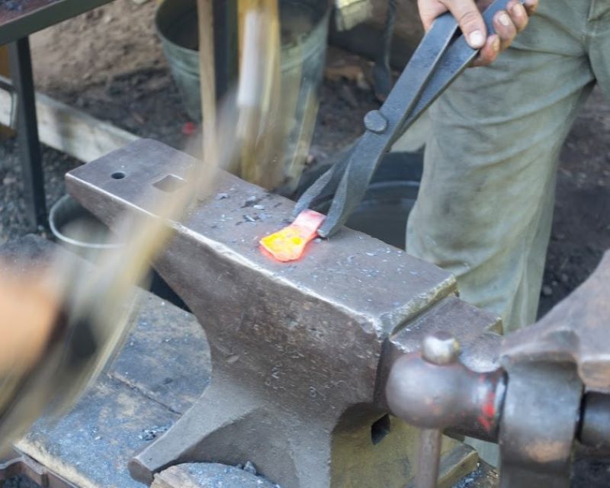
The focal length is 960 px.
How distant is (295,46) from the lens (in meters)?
3.10

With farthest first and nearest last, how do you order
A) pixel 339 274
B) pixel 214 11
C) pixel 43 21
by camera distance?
1. pixel 214 11
2. pixel 43 21
3. pixel 339 274

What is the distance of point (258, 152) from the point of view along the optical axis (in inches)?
87.7

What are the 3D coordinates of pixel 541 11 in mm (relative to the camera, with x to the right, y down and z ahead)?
(510, -500, 2059)

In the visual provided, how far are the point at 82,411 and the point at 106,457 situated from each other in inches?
5.4

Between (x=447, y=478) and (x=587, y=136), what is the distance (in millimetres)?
2559

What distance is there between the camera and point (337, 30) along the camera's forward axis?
434cm

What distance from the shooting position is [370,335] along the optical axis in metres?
1.33

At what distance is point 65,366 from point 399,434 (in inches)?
27.8

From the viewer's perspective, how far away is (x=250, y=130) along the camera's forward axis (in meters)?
2.17

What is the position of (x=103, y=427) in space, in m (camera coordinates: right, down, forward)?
(-0.39, 0.35, 1.84)

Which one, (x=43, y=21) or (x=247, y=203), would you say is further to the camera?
(x=43, y=21)

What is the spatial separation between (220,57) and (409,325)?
1.51 meters

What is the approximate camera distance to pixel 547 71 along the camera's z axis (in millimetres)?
2131

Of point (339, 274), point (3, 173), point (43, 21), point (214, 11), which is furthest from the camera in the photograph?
point (3, 173)

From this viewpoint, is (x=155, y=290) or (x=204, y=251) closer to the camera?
(x=204, y=251)

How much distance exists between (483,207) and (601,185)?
1.53 m

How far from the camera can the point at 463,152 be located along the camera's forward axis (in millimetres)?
2246

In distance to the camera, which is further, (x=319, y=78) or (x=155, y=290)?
(x=319, y=78)

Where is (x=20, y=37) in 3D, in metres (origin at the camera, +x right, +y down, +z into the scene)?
(-0.58, -0.42, 1.95)

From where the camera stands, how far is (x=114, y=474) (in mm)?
1743

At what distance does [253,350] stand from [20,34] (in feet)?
2.87

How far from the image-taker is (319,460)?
1.54m
